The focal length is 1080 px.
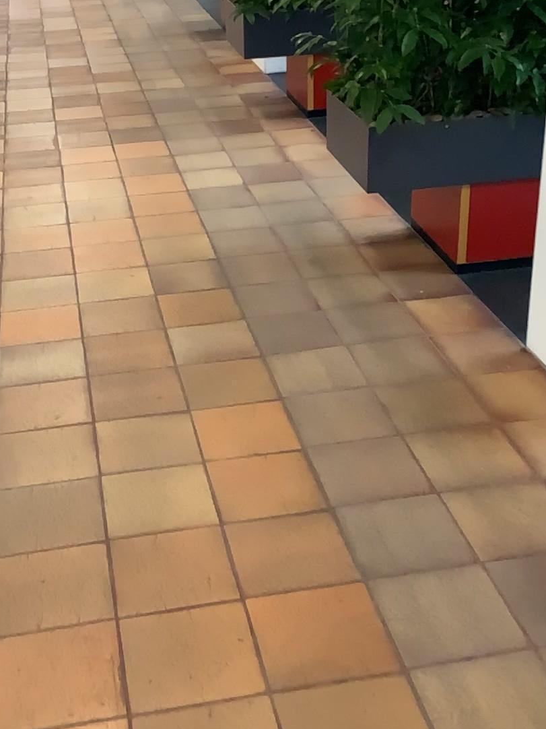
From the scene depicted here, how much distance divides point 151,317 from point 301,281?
1.78ft

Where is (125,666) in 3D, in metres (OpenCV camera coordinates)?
(-0.27, 0.55, 2.06)

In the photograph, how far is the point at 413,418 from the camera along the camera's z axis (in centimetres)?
280

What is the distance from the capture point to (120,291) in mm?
3500

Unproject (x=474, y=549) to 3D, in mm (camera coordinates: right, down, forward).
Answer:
(419, 383, 2334)

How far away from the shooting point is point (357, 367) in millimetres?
3046

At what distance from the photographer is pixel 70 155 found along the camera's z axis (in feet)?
15.5

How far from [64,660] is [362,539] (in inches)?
26.7

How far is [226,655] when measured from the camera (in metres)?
2.08

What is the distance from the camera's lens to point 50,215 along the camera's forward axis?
4.10 meters

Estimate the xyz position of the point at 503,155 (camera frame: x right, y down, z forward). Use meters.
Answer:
(0.72, -0.65, 3.35)

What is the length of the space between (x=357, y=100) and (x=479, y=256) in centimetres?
68

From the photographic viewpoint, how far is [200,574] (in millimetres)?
2284

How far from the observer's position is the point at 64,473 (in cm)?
260

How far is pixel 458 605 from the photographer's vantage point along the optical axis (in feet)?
7.18
